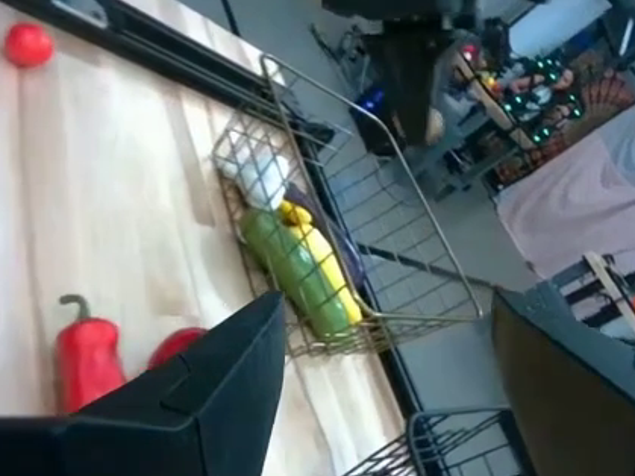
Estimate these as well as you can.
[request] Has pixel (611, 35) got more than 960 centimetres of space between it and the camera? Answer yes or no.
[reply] no
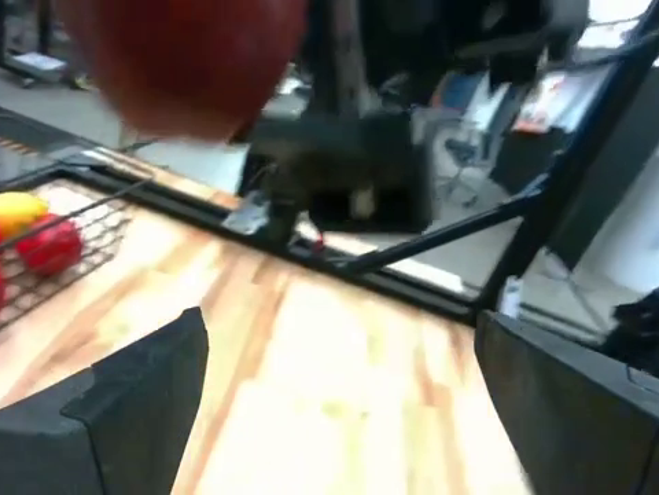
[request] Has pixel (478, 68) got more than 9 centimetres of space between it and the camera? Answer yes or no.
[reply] yes
